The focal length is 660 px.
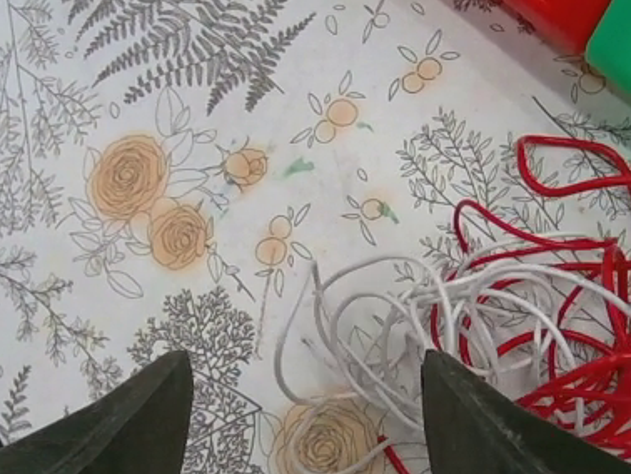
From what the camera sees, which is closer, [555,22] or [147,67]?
[555,22]

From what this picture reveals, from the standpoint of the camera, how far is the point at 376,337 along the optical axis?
22.8 cm

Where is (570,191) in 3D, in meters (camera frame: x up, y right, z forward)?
(0.015, 0.085, 0.220)

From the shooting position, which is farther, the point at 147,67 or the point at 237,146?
the point at 147,67

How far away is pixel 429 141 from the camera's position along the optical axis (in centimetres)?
24.4

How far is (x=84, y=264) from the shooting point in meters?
0.281

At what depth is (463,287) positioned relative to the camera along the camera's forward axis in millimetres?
215

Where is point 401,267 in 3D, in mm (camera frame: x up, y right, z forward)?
(-11, 30, 233)

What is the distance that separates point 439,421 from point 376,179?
134mm

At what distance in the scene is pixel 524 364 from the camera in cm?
20.8

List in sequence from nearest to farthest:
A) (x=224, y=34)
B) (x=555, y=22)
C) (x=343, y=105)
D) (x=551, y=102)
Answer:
(x=555, y=22) → (x=551, y=102) → (x=343, y=105) → (x=224, y=34)

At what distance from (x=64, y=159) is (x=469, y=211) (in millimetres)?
186

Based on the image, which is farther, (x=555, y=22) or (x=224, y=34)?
(x=224, y=34)

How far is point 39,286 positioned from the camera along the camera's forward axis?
286 mm

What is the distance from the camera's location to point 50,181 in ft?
0.990

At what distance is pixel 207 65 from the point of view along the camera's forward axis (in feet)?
0.953

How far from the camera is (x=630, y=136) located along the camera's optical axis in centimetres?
22.0

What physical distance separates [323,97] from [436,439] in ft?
0.553

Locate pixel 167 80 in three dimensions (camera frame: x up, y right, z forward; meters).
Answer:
(0.069, -0.066, 0.296)

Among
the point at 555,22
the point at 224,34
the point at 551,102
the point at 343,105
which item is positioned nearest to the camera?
the point at 555,22

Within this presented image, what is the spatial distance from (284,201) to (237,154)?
1.23 inches

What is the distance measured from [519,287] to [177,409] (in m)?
0.131

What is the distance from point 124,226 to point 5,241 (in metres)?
0.065
